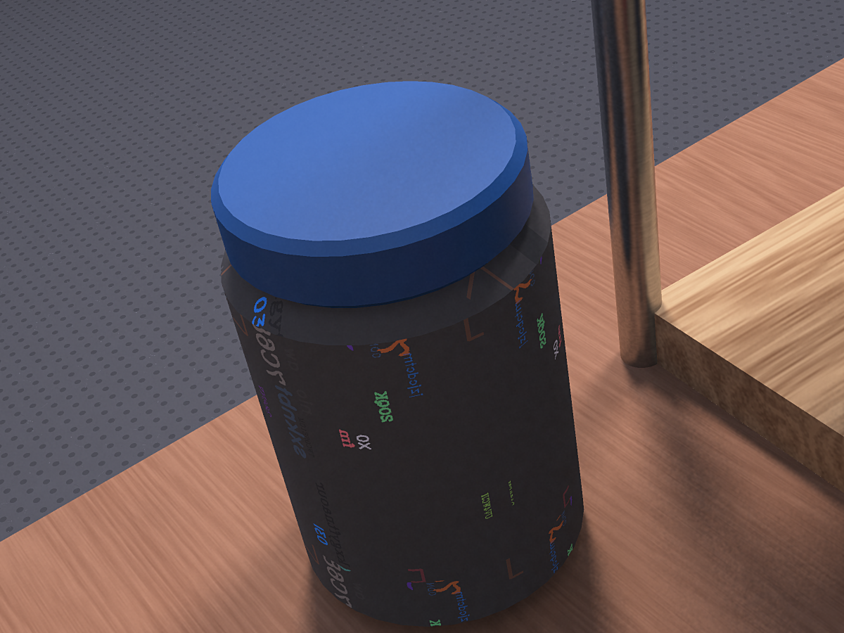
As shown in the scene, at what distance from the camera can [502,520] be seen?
0.263 m

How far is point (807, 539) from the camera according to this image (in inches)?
11.34

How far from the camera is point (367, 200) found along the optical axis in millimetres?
230

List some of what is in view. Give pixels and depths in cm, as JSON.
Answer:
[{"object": "jar", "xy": [406, 346], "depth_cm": 23.0}]

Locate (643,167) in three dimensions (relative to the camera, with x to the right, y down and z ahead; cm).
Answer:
(5.3, -3.6, 30.6)

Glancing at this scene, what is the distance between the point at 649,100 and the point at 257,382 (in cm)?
11.5

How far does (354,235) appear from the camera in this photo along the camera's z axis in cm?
22.2

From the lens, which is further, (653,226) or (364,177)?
(653,226)

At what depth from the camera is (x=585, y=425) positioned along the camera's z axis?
1.080ft

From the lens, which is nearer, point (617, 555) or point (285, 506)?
point (617, 555)

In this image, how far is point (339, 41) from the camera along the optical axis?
2019 millimetres

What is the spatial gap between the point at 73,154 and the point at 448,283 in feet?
5.655

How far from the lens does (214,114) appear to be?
188.7 cm

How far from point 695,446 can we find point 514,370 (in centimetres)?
9.1

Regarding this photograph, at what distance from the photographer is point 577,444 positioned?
0.324m

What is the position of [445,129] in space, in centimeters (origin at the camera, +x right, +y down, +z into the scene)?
(0.5, -3.6, 24.6)

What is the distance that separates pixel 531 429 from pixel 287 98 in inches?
66.28

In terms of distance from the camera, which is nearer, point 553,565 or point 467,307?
point 467,307
